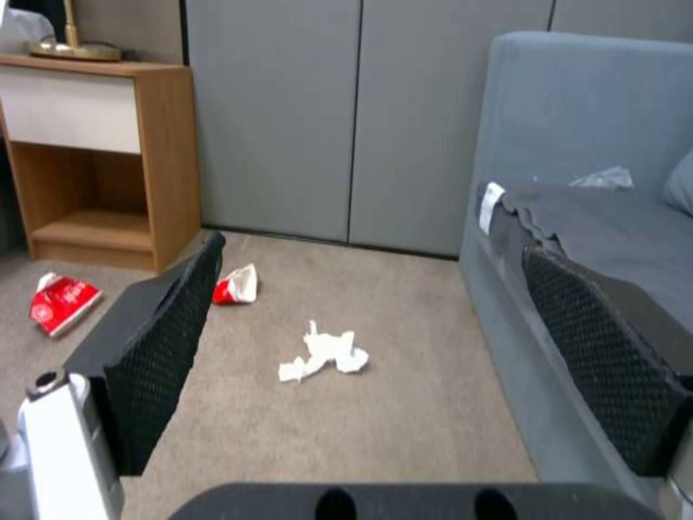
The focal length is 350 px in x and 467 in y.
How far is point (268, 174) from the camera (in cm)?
128.4
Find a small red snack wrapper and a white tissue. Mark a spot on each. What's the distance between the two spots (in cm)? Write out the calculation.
Small red snack wrapper: at (63, 298), depth: about 85.9 cm
White tissue: at (325, 347), depth: about 82.2 cm
Difference in the image plane: about 65.8 cm
Depth difference = 85.9 - 82.2 = 3.7 cm
Straight-line distance = sqrt(difference in the image plane^2 + depth difference^2) = sqrt(65.8^2 + 3.7^2) = 65.9 cm
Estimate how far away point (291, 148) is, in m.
1.250
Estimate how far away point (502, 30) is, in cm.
107.8
